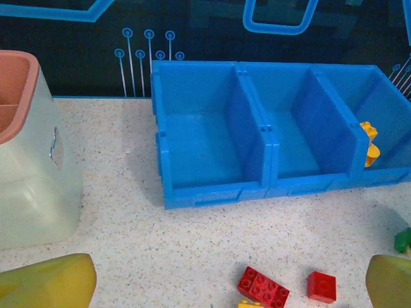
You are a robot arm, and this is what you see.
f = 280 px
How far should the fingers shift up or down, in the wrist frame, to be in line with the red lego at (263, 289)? Down: 22.4 cm.
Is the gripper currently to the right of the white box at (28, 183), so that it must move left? Yes.
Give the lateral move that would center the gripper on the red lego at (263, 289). Right: 4.4 cm.
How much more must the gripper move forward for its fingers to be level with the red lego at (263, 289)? 17.6 cm.
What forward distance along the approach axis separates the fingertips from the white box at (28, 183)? 15.4 cm.
